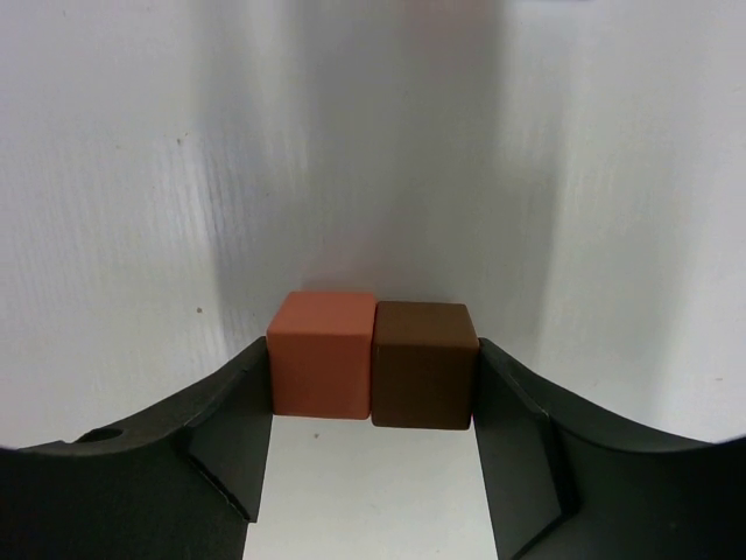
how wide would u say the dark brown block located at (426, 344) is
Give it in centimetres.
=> My estimate is 2.8 centimetres.
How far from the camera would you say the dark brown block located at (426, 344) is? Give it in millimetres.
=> I'd say 127 millimetres.
